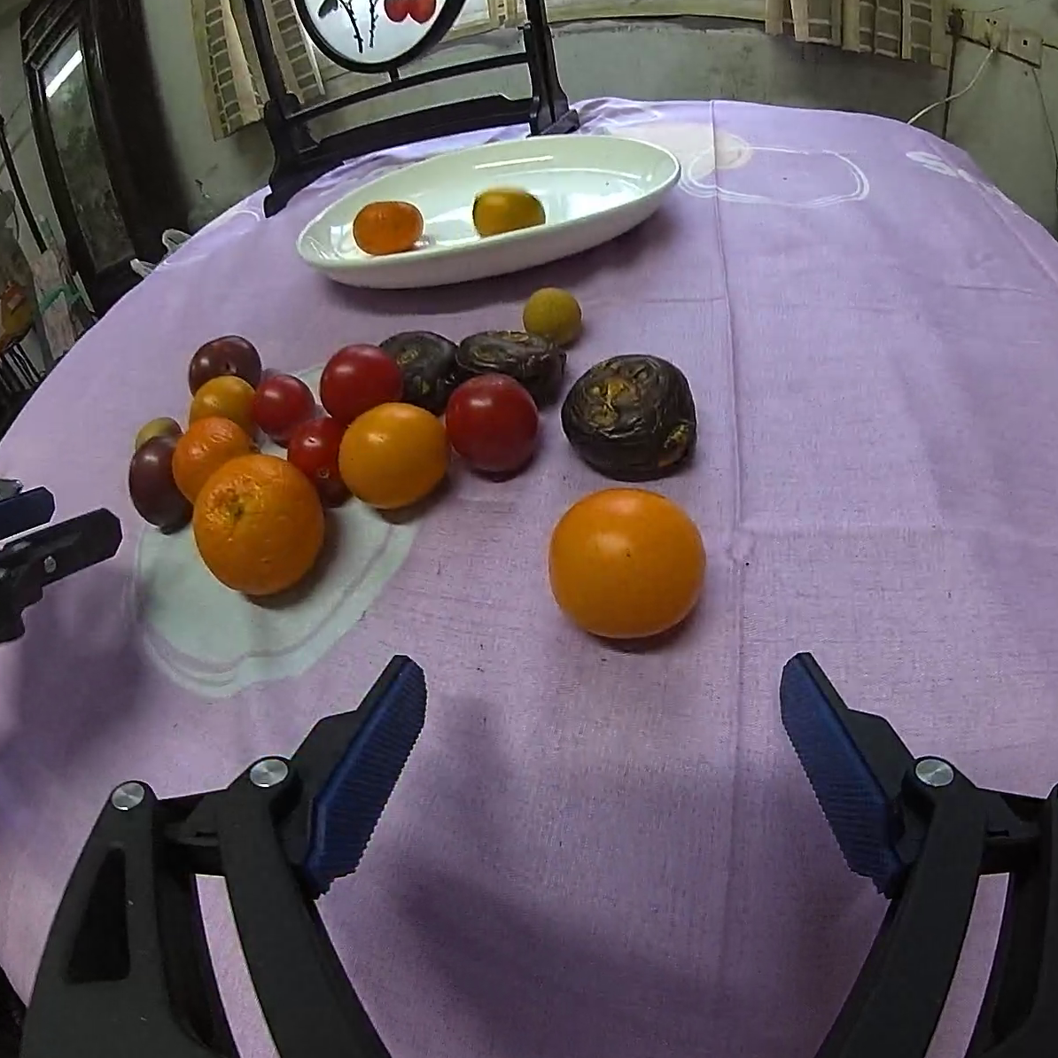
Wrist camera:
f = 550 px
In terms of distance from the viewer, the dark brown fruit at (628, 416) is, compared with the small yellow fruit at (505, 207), closer.
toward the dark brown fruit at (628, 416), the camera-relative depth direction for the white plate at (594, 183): closer
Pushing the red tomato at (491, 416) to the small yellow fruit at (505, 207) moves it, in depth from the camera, farther
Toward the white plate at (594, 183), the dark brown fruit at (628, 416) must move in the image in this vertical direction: up.
